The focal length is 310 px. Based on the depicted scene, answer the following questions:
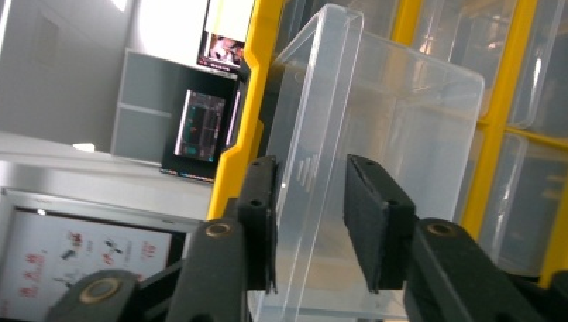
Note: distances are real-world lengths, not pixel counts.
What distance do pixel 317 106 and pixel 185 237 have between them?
1348 mm

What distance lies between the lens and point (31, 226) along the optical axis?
1.24m

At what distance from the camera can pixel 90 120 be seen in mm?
3213

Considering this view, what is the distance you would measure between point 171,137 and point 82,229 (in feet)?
2.04

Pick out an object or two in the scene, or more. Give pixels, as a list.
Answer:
- clear plastic drawer [375, 136]

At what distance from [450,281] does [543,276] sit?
29.6 cm

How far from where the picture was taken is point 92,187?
1.28 metres

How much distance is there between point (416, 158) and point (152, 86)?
6.336 ft

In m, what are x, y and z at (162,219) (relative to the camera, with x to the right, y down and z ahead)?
(-0.529, 0.255, 1.321)

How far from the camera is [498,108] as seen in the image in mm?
236

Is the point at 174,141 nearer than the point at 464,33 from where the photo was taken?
No

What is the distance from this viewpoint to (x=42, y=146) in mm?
1785

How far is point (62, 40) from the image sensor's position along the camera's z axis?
2.65 meters

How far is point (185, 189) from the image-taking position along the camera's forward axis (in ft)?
4.61

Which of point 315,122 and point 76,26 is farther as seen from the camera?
point 76,26

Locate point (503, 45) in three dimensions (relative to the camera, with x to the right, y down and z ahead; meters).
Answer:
(0.170, -0.089, 0.238)

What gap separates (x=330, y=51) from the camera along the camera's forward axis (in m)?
0.10

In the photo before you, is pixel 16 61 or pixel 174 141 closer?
pixel 174 141
